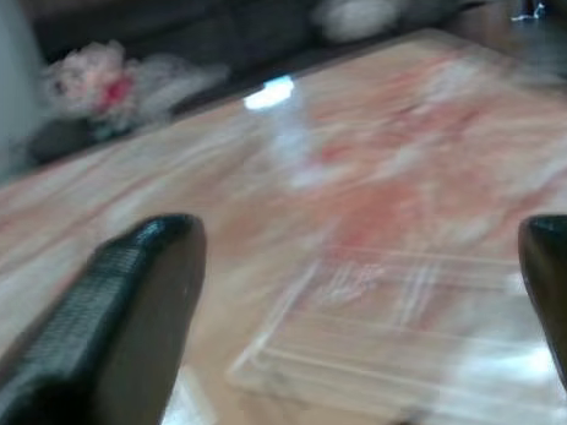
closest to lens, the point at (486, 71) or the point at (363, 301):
point at (363, 301)
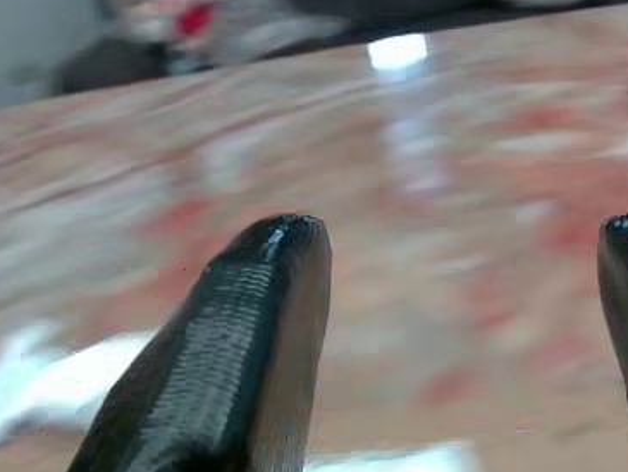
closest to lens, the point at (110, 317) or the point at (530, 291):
point at (530, 291)
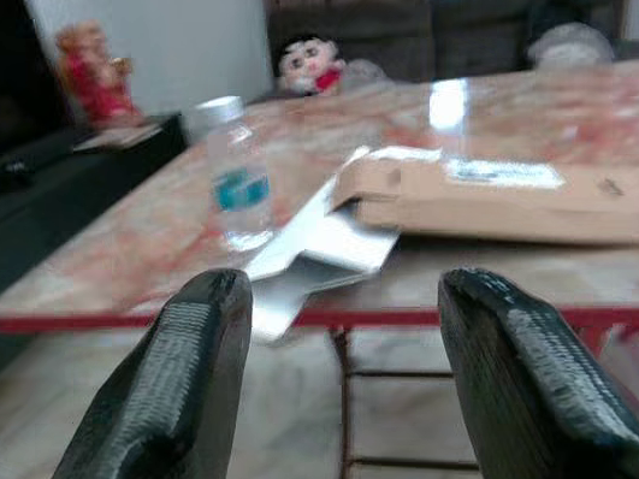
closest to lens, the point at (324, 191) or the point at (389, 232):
point at (389, 232)
